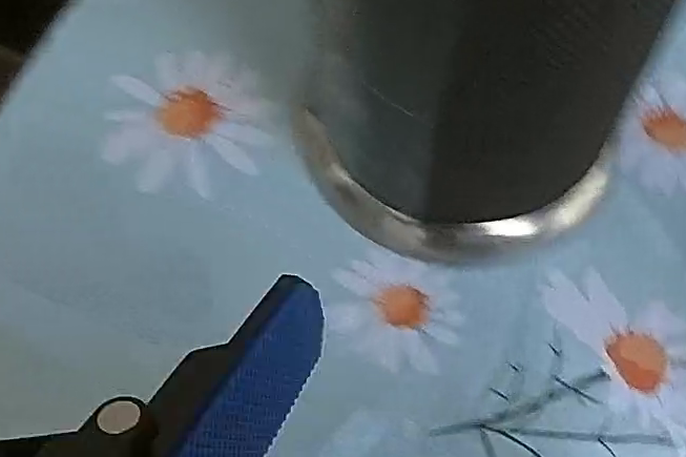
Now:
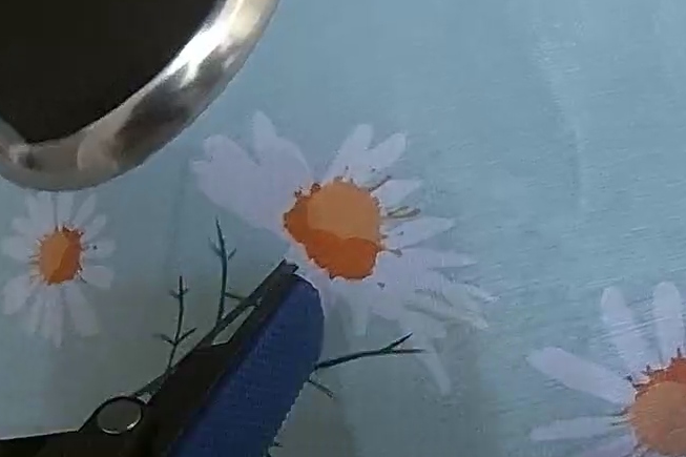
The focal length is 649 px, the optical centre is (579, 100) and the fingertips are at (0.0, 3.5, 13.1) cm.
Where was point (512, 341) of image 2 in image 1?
out of view
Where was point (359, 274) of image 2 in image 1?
[647, 391]
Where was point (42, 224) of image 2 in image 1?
[387, 276]
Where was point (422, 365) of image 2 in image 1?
[675, 453]
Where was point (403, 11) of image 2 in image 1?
out of view
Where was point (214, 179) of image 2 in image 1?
[556, 302]
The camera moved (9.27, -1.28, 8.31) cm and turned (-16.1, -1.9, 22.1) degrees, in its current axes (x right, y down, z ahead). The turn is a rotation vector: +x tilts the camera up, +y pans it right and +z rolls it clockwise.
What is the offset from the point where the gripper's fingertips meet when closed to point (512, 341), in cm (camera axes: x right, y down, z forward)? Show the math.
In image 1: out of view, so can't triangulate
Depth: about 11.4 cm
Right of the camera: about -1.3 cm
Down from the camera: about 4.5 cm
Offset = (right, down, depth) - fingertips = (-1.3, 4.5, 11.4) - (0.0, 3.5, 13.1) = (-1.3, 1.0, -1.7) cm
Between the fingers? yes
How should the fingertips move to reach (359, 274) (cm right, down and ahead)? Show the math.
In image 1: (647, 391)
Lens distortion: too large to triangulate
Depth: about 11.8 cm
Right of the camera: about -4.3 cm
Down from the camera: about 3.4 cm
Offset = (right, down, depth) - fingertips = (-4.3, 3.4, 11.8) - (0.0, 3.5, 13.1) = (-4.3, -0.1, -1.3) cm
Between the fingers? maybe
